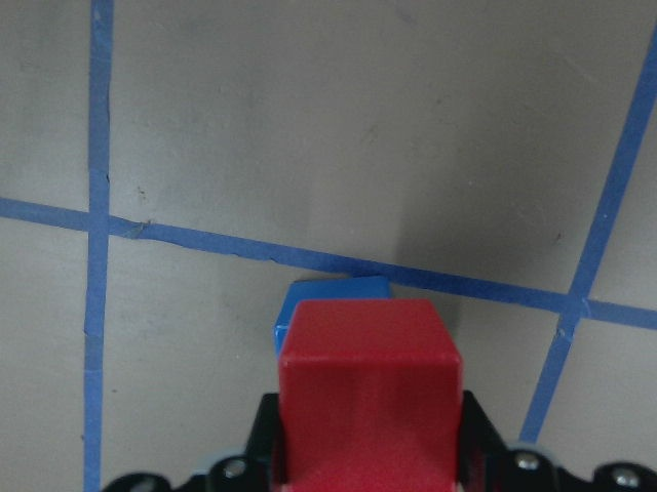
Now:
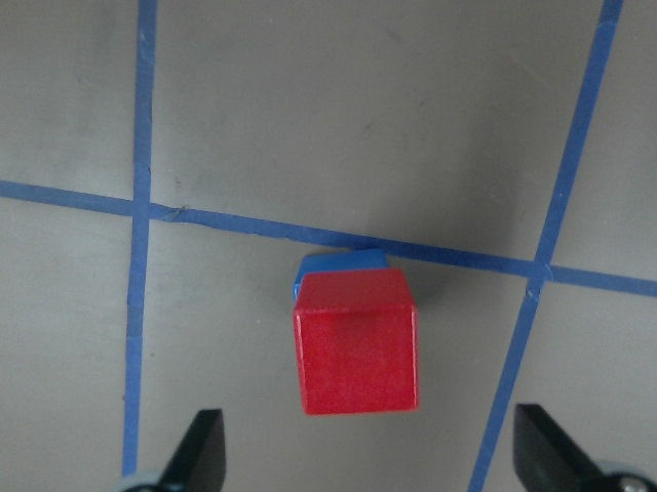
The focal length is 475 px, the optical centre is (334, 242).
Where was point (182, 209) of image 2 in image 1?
[147, 224]
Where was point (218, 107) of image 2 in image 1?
[189, 102]
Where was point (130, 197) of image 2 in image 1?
[86, 208]
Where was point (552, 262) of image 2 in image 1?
[591, 297]
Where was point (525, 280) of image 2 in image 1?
[556, 316]
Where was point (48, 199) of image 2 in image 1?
out of view
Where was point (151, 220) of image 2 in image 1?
[110, 236]
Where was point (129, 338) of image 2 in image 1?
[88, 372]
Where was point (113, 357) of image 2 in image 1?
[70, 392]
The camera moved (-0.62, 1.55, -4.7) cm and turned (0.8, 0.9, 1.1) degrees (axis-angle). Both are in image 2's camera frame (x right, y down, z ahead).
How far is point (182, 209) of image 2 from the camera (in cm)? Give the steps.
Match in image 1: (147, 224)
Lens distortion: small
Without the rotation = (147, 224) rotated by (-0.8, -0.9, -1.1) degrees = (138, 234)
Parallax in x = 138 − 182 = -44 px
Pixels from centre = 138 − 334 = -196 px
Depth = (focal length × move right − pixels from centre × move ahead) / parallax = (475 × (-0.62) − (-196) × (-4.7)) / (-44) = (-294.5 − 921.2) / (-44) = -1215.7 / (-44) = 27.6 cm
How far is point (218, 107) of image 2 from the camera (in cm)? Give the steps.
Match in image 1: (189, 102)
Lens distortion: small
Without the rotation = (189, 102) rotated by (-0.8, -0.9, -1.1) degrees = (179, 111)
Parallax in x = 179 − 218 = -39 px
Pixels from centre = 179 − 334 = -155 px
Depth = (focal length × move right − pixels from centre × move ahead) / parallax = (475 × (-0.62) − (-155) × (-4.7)) / (-39) = (-294.5 − 728.5) / (-39) = -1023 / (-39) = 26.2 cm
